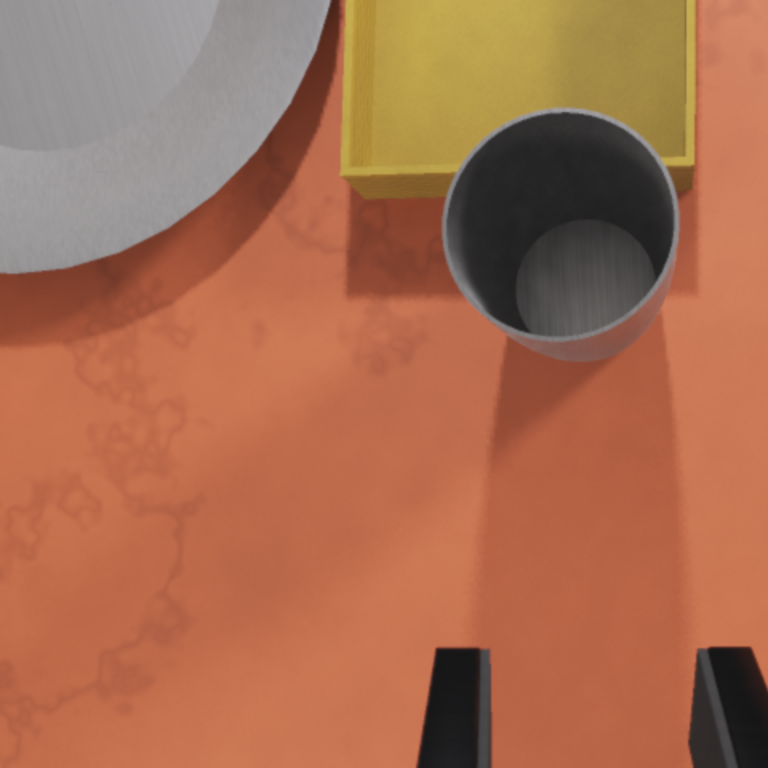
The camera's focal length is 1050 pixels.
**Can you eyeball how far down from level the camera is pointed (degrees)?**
74°

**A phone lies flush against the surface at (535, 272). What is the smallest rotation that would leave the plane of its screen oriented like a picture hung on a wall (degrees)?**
90°

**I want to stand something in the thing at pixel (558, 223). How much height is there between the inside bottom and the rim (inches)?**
3.8in

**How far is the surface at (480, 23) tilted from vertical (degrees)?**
90°

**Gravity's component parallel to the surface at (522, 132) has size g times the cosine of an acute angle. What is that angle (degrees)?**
0°

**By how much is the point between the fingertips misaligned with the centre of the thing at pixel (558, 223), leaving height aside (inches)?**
3.8in

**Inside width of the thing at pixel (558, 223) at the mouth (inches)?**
2.4in

